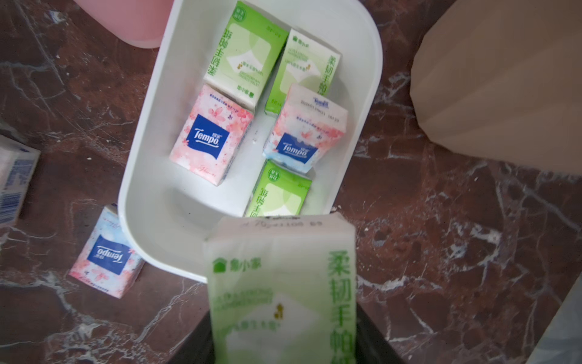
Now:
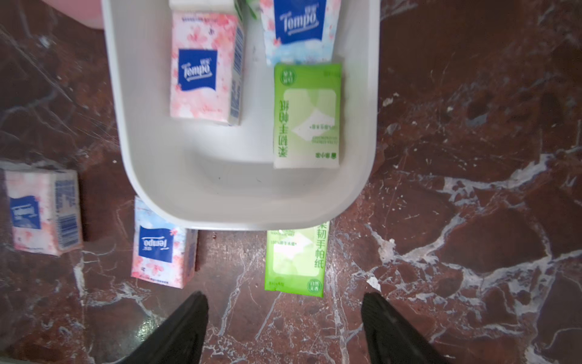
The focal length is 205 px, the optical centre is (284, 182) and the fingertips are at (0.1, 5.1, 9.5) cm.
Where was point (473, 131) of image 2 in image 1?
[374, 248]
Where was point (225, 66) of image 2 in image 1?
[231, 146]
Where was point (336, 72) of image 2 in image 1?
[307, 186]
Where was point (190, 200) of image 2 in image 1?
[162, 235]
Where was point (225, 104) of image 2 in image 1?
[219, 172]
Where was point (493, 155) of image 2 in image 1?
[379, 267]
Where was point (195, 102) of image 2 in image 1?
[196, 160]
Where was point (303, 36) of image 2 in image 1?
[293, 157]
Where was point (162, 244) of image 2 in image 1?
[117, 257]
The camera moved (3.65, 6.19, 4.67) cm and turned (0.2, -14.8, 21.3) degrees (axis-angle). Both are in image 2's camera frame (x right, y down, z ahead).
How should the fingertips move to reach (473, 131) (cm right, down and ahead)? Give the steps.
Same point in image 1: (374, 248)
Lens distortion: small, but non-square pixels can throw off triangulation
Estimated depth ≈ 17.7 cm
Right of the camera ≈ 16.5 cm
Down from the camera ≈ -4.1 cm
Offset = (right, down, depth) − fingertips = (16.5, -4.1, 17.7) − (0.1, 5.1, 9.5) = (16.4, -9.2, 8.2) cm
Between the fingers? no
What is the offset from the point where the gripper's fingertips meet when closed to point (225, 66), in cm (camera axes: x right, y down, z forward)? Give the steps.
Same point in image 1: (231, 146)
Lens distortion: small
Corrected for the turn = (231, 146) rotated by (-0.2, 14.8, -21.3) degrees = (275, 159)
Shift in y = 159 − 66 = 93 px
Pixels from centre = 159 − 182 = -23 px
Depth = (focal length × move down − pixels from centre × move ahead) ÷ shift = (205 × 6.19 − (-23) × 4.67) ÷ 93 = (1268.95 − (-107.41)) ÷ 93 = 1376.36 ÷ 93 = 14.8 cm
Right of the camera ≈ -4.2 cm
Down from the camera ≈ -7.8 cm
Offset = (right, down, depth) − fingertips = (-4.2, -7.8, 14.8) − (0.1, 5.1, 9.5) = (-4.3, -12.9, 5.3) cm
Between the fingers? no
